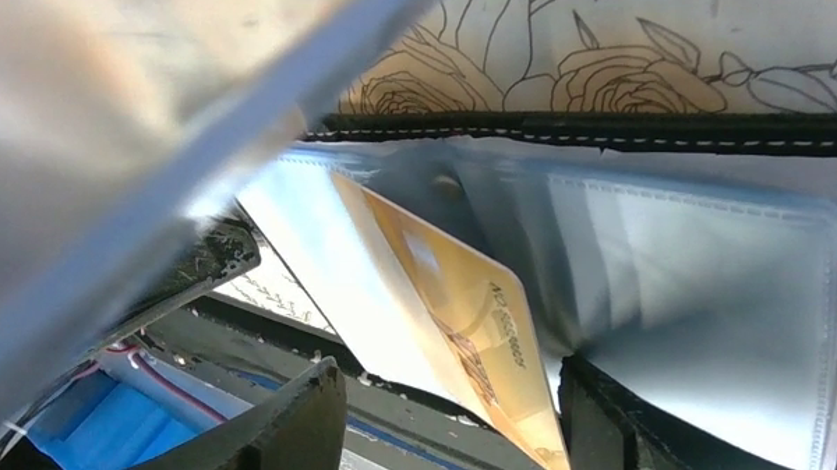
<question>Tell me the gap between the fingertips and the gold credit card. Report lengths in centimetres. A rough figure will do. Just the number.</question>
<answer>4</answer>
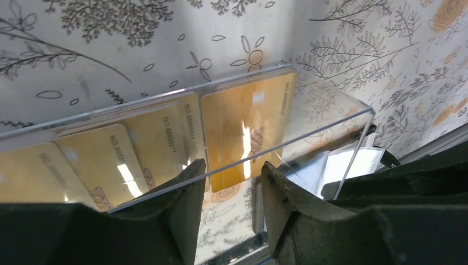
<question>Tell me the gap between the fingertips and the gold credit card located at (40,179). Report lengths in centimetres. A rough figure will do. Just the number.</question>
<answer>10</answer>
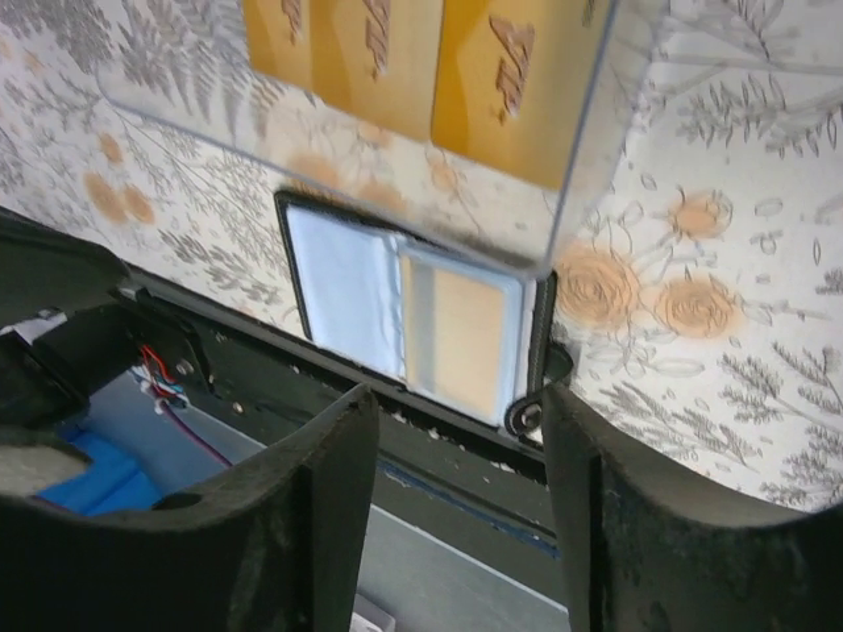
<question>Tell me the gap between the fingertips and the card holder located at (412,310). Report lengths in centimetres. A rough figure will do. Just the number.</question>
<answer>14</answer>
